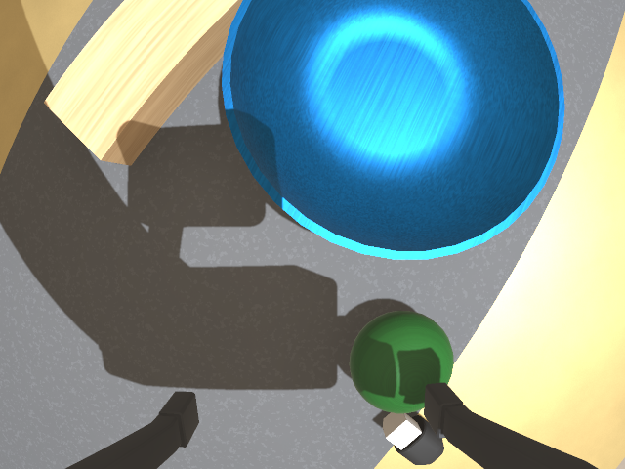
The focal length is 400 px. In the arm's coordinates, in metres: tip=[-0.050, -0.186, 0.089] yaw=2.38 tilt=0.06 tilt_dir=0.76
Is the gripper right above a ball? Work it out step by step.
Ball: pixel (399, 361)
Where the gripper would land: (309, 354)
Offset right in the picture ≈ 0.032 m
Offset up in the picture ≈ 0.013 m
Picture right, in the arm's axes = (cos(yaw), sin(yaw)) = (cos(2.38), sin(2.38)) = (-0.724, 0.690)
Picture up, in the arm's axes = (-sin(yaw), cos(yaw)) = (-0.690, -0.724)
Move = offset right · picture right + offset up · picture up = 0.032 · (-0.724, 0.690) + 0.013 · (-0.690, -0.724) = (-0.032, 0.013) m
Goal = tip + move = (-0.050, -0.186) + (-0.032, 0.013) = (-0.082, -0.173) m
Distance to move = √((-0.032)² + 0.013²) = 0.035 m
Lined up (within 0.02 m)? 0.035 ≥ 0.02, so no
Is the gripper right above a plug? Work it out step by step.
Plug: pixel (413, 438)
Where the gripper would land: (309, 354)
Offset right in the picture ≈ 0.046 m
Offset up in the picture ≈ -0.039 m
Picture right, in the arm's axes = (cos(yaw), sin(yaw)) = (cos(2.38), sin(2.38)) = (-0.724, 0.690)
Picture up, in the arm's axes = (-sin(yaw), cos(yaw)) = (-0.690, -0.724)
Move = offset right · picture right + offset up · picture up = 0.046 · (-0.724, 0.690) + (-0.039) · (-0.690, -0.724) = (-0.006, 0.060) m
Goal = tip + move = (-0.050, -0.186) + (-0.006, 0.060) = (-0.056, -0.126) m
Distance to move = √((-0.006)² + 0.060²) = 0.060 m
Lined up (within 0.02 m)? 0.060 ≥ 0.02, so no
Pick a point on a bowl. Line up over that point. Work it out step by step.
Bowl: pixel (395, 116)
Where the gripper would land: (309, 354)
Offset right in the picture ≈ 0.040 m
Offset up in the picture ≈ 0.104 m
Picture right, in the arm's axes = (cos(yaw), sin(yaw)) = (cos(2.38), sin(2.38)) = (-0.724, 0.690)
Picture up, in the arm's axes = (-sin(yaw), cos(yaw)) = (-0.690, -0.724)
Move = offset right · picture right + offset up · picture up = 0.040 · (-0.724, 0.690) + 0.104 · (-0.690, -0.724) = (-0.101, -0.048) m
Goal = tip + move = (-0.050, -0.186) + (-0.101, -0.048) = (-0.151, -0.234) m
Distance to move = √((-0.101)² + (-0.048)²) = 0.112 m
Lined up before the move (within 0.02 m)? 0.112 ≥ 0.02, so no
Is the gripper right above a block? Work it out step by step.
Block: pixel (140, 72)
Where the gripper would land: (309, 354)
Offset right in the picture ≈ -0.061 m
Offset up in the picture ≈ 0.122 m
Picture right, in the arm's axes = (cos(yaw), sin(yaw)) = (cos(2.38), sin(2.38)) = (-0.724, 0.690)
Picture up, in the arm's axes = (-sin(yaw), cos(yaw)) = (-0.690, -0.724)
Move = offset right · picture right + offset up · picture up = -0.061 · (-0.724, 0.690) + 0.122 · (-0.690, -0.724) = (-0.040, -0.130) m
Goal = tip + move = (-0.050, -0.186) + (-0.040, -0.130) = (-0.090, -0.316) m
Distance to move = √((-0.040)² + (-0.130)²) = 0.136 m
Lined up (within 0.02 m)? 0.136 ≥ 0.02, so no
